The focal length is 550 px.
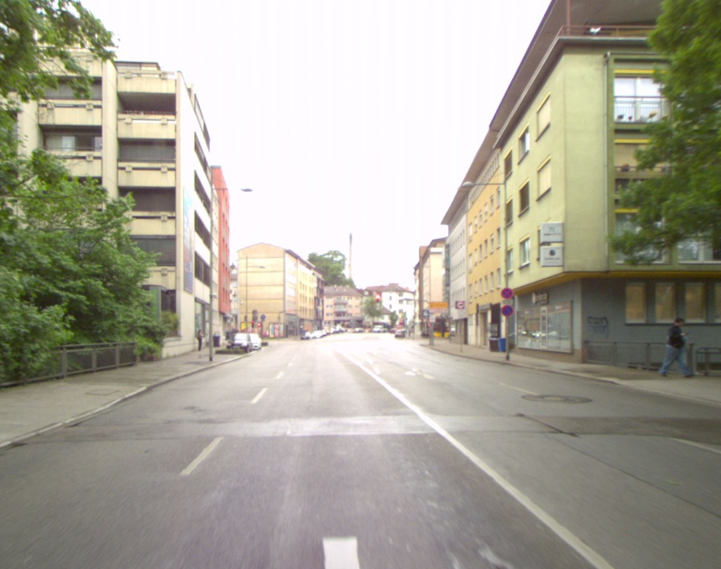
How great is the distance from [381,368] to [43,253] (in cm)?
1337

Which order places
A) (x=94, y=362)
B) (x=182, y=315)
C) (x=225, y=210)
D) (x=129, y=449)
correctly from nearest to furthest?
(x=129, y=449) < (x=94, y=362) < (x=182, y=315) < (x=225, y=210)

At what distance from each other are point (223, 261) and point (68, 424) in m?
48.5

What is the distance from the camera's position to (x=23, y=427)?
938 centimetres

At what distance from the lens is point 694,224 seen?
15.0 meters

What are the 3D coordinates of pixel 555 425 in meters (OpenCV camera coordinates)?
(3.29, 2.45, 9.49)

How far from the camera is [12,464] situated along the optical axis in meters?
6.84

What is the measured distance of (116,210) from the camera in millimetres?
17736

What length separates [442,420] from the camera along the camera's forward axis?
31.7 feet

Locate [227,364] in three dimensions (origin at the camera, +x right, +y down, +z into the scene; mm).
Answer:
(-6714, 4005, 26332)

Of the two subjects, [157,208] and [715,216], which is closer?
[715,216]

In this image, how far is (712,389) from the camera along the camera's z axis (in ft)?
48.3

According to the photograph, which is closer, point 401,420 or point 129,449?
point 129,449

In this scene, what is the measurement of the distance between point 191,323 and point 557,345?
23.4m

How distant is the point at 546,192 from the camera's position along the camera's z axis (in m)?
26.4

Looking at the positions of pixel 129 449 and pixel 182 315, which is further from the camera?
pixel 182 315

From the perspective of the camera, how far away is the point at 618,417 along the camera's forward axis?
34.8 ft

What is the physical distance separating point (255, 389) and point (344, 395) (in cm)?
316

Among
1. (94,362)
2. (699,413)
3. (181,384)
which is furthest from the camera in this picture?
(94,362)

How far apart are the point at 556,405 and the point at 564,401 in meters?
0.67

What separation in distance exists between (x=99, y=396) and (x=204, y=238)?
33551mm

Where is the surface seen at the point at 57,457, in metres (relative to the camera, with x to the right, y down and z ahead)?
(-4.31, 2.46, 7.21)

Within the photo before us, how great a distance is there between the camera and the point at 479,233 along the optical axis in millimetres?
49843
